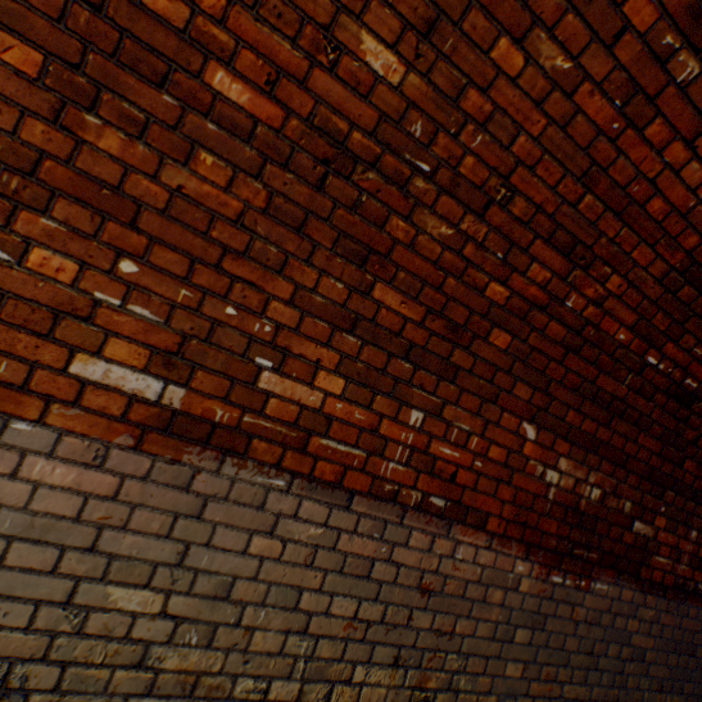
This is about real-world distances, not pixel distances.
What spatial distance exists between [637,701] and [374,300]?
345 centimetres

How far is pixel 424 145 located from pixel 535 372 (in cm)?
135

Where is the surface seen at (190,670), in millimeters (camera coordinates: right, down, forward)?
(-624, 1243, 1557)

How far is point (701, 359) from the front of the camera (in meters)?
2.68

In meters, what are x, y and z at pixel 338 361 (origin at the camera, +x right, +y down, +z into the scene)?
(-0.06, 0.05, 1.83)

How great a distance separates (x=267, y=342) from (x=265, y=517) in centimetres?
74

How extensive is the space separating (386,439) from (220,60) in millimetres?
1641

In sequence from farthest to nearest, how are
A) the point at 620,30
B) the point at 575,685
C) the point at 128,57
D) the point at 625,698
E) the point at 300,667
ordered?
the point at 625,698, the point at 575,685, the point at 300,667, the point at 620,30, the point at 128,57

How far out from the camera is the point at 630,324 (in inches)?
94.7

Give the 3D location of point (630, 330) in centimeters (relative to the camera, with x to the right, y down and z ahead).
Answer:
(164, -12, 243)

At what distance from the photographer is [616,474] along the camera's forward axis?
2718 millimetres

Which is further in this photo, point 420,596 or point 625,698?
point 625,698

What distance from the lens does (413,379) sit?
2.00 metres

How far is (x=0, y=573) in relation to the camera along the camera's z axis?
131 cm

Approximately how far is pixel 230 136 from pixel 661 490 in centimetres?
352

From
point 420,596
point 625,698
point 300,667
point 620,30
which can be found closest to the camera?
point 620,30

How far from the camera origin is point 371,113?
63.9 inches

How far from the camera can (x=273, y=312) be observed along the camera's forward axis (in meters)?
1.70

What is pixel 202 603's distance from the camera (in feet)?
5.19

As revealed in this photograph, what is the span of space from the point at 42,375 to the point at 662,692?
4.46 m

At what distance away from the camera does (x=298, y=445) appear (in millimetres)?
1765

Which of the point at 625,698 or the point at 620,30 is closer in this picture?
the point at 620,30

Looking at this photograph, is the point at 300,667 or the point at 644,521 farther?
the point at 644,521
